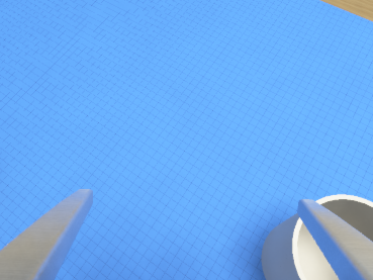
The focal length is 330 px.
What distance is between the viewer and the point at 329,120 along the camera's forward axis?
352mm

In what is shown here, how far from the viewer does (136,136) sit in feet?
1.14

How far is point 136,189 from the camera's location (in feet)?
1.06

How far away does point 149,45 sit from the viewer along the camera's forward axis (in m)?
0.39

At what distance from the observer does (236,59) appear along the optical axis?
15.10 inches

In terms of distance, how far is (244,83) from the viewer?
0.37 m
